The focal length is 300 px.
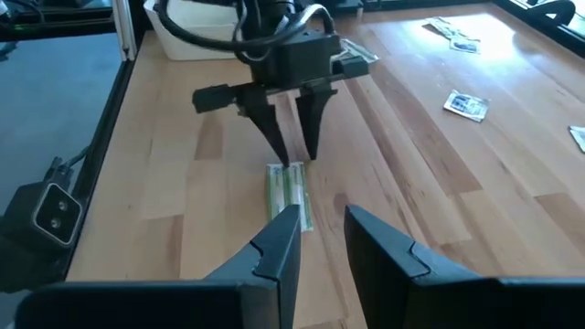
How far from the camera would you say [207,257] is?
0.862 ft

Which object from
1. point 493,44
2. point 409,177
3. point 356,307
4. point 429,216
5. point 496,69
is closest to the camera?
point 356,307

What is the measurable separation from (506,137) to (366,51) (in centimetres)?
25.3

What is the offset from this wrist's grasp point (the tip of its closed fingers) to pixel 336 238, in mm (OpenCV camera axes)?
(25, 50, 166)

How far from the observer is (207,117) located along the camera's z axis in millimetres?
388

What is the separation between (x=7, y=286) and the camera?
9.12 inches

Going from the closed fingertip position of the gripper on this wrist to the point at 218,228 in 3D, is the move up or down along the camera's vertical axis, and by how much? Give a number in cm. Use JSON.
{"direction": "down", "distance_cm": 4.1}

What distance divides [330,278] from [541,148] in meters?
0.305

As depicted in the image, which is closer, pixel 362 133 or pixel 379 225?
pixel 379 225

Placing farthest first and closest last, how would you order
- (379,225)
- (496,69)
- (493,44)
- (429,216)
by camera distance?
(493,44)
(496,69)
(429,216)
(379,225)

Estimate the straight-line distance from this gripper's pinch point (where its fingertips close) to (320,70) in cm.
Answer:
17.8

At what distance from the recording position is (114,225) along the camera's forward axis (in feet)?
0.928

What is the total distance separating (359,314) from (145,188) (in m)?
0.242

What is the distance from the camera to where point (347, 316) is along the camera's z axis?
0.232 meters

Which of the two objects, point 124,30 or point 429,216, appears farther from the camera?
point 124,30

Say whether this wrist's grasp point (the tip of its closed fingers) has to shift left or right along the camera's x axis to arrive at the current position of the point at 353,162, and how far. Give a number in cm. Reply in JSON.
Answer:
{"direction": "right", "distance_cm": 5.2}

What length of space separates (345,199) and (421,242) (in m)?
0.082

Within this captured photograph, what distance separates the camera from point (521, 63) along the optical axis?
0.480 meters

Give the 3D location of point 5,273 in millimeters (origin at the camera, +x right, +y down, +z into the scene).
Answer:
(-228, 85, 229)

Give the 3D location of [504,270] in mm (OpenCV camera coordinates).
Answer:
(179, 91, 256)

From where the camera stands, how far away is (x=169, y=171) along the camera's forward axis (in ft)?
1.075

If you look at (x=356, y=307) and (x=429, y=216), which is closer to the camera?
(x=356, y=307)

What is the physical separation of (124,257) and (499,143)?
42.5cm

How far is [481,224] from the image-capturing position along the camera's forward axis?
28.5cm

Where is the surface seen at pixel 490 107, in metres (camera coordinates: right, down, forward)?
(0.264, -0.079, 0.404)

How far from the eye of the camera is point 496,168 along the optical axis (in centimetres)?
33.2

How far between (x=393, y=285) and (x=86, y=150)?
38.8cm
